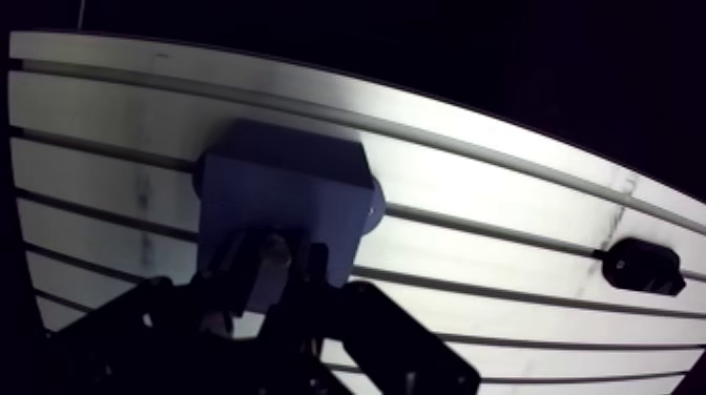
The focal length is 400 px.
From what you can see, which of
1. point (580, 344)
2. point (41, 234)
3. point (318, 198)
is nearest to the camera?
point (318, 198)

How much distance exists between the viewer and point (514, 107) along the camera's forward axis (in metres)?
0.230

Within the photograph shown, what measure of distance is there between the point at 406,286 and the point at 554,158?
0.137m

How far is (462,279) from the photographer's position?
0.926 feet

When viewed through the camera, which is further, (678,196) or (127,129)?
(678,196)

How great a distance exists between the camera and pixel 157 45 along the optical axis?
0.203 m

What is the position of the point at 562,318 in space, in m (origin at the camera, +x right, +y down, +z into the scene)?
(0.188, 0.097, 0.309)

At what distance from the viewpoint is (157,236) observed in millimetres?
257

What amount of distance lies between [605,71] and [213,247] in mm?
262

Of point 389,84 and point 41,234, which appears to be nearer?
point 389,84

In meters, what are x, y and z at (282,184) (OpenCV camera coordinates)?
(-0.028, -0.010, 0.169)

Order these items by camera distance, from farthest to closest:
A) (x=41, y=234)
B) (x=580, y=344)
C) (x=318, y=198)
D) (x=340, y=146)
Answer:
1. (x=580, y=344)
2. (x=41, y=234)
3. (x=340, y=146)
4. (x=318, y=198)

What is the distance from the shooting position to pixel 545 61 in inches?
8.54

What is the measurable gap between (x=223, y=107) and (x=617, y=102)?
26.1 cm

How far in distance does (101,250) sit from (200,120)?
5.24 inches

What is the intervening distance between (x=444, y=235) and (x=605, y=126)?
0.141 metres

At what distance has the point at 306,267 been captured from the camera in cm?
15.2

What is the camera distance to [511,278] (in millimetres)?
285

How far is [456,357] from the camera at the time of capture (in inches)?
3.83

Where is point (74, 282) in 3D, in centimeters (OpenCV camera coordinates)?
(-22.7, 6.1, 27.2)

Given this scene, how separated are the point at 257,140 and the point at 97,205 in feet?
0.476

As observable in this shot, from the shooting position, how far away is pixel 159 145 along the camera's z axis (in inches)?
9.01

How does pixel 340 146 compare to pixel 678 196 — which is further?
pixel 678 196
